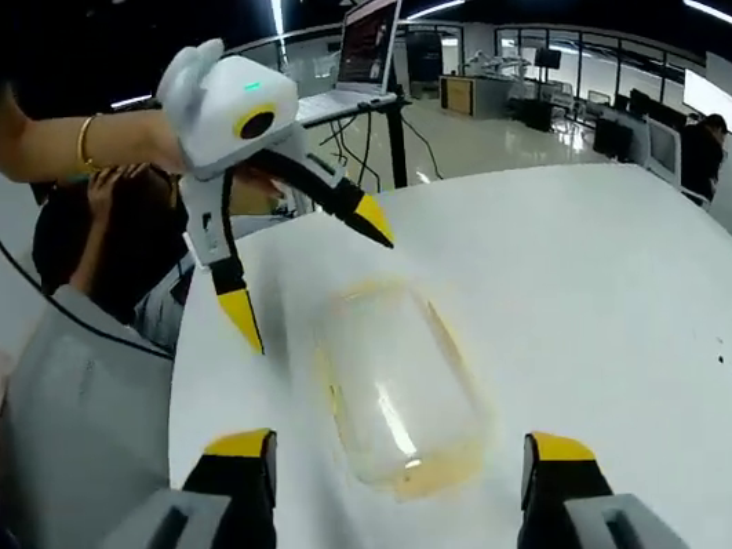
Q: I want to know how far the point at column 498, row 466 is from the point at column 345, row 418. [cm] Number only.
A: 11.8
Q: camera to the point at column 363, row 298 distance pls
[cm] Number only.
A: 29.2
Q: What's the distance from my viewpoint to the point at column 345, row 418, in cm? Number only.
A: 19.9
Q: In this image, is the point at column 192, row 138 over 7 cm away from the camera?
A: Yes
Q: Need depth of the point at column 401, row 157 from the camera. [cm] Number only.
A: 69.2
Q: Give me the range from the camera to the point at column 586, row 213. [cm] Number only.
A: 36.2
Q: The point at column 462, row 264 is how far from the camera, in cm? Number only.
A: 30.9
